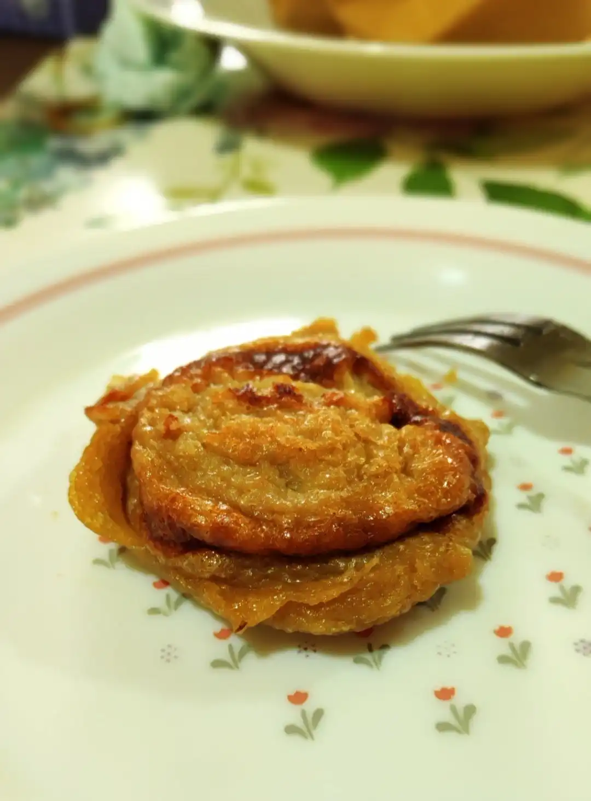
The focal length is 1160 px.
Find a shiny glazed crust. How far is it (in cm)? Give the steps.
Location: (262, 565)
Opposite edges: (79, 462), (483, 517)
Span in pixels = sqrt((483 - 79)^2 + (517 - 462)^2) = 408 px
Real span: about 7.2 cm
Distance = focal length * real span / span in pixels = 1160 * 7.2 / 408 = 20.5 cm
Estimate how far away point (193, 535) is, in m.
0.200
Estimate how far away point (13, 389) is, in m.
0.239
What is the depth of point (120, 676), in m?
0.195
